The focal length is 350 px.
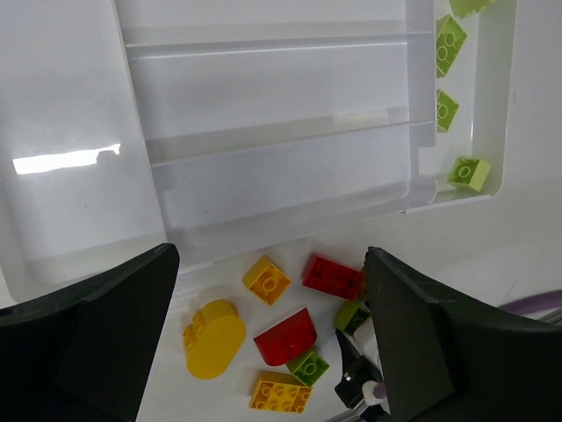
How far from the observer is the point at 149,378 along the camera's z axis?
0.314m

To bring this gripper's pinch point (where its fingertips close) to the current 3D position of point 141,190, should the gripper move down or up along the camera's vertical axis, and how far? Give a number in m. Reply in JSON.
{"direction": "up", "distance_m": 0.036}

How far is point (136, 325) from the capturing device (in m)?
0.110

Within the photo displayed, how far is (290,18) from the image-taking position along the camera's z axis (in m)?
0.292

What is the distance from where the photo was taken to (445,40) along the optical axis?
33.6cm

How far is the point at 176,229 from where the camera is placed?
0.292 meters

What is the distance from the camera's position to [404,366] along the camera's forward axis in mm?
99

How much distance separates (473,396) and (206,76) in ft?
0.903

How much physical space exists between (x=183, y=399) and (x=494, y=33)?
48.7 cm

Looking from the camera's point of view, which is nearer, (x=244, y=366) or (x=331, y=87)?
(x=331, y=87)

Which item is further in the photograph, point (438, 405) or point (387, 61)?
point (387, 61)

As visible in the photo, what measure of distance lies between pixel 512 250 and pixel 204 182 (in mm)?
431

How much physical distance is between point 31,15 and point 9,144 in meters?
0.088

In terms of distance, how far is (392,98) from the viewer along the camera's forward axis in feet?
1.134

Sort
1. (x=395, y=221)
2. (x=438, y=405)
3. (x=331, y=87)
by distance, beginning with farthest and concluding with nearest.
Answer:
(x=395, y=221), (x=331, y=87), (x=438, y=405)

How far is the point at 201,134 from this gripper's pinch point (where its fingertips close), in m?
0.170

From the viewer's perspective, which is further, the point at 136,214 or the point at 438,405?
the point at 136,214

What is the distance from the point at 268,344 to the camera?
336 mm

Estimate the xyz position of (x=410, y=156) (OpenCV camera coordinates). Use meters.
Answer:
(0.139, -0.061, 0.368)

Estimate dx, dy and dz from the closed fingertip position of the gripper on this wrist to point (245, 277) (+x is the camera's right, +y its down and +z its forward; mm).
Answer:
(-28, 43, 176)

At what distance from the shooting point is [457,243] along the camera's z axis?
428 millimetres

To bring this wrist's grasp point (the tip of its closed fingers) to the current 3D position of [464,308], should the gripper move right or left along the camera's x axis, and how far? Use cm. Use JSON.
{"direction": "right", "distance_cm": 4.9}

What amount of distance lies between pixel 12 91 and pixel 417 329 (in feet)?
0.941

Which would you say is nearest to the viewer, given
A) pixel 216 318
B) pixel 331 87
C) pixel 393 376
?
pixel 393 376

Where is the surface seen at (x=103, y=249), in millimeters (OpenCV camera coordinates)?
(-143, 28, 276)

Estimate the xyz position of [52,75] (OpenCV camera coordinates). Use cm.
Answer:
(-16.1, -9.8, 24.0)

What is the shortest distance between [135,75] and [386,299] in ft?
0.799
